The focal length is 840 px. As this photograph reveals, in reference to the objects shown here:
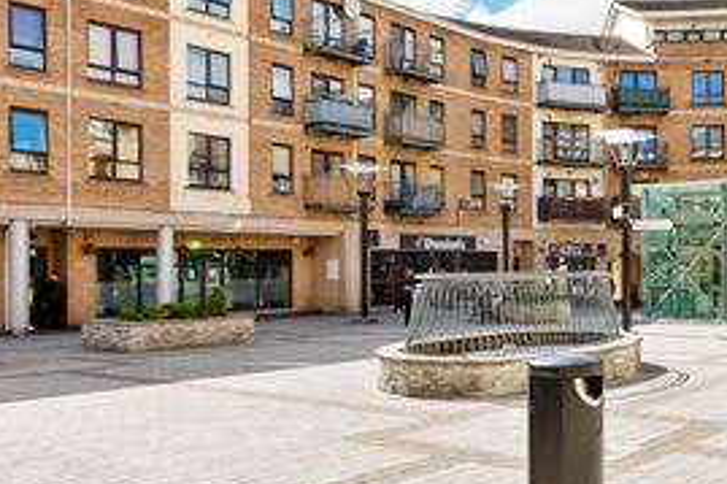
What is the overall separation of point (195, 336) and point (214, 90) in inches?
498

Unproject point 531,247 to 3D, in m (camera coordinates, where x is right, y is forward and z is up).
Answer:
(8.64, 41.62, -0.30)

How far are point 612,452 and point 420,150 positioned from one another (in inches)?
1172

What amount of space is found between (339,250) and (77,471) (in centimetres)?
2638

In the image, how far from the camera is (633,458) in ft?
24.5

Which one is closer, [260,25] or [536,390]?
[536,390]

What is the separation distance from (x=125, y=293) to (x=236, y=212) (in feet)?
14.9

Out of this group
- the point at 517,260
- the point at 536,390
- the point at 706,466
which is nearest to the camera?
the point at 536,390

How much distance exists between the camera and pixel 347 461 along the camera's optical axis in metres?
7.92

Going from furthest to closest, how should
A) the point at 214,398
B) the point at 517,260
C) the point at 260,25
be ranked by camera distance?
the point at 517,260 → the point at 260,25 → the point at 214,398

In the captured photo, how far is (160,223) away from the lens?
28305mm

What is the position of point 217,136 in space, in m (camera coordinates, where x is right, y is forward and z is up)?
(-4.78, 30.40, 3.58)

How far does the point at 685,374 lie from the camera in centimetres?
1303

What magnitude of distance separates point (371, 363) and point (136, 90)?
15677 mm

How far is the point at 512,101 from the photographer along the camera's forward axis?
41397mm

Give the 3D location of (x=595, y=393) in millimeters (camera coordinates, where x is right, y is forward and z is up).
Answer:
(1484, 5098, -963)

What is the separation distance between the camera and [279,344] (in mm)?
20835

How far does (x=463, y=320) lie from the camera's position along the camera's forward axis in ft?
44.5

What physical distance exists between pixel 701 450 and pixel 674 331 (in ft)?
51.3

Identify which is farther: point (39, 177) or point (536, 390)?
point (39, 177)

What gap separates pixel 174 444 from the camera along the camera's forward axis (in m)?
9.04

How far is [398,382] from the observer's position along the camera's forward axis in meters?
11.7

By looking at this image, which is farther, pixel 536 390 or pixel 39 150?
pixel 39 150
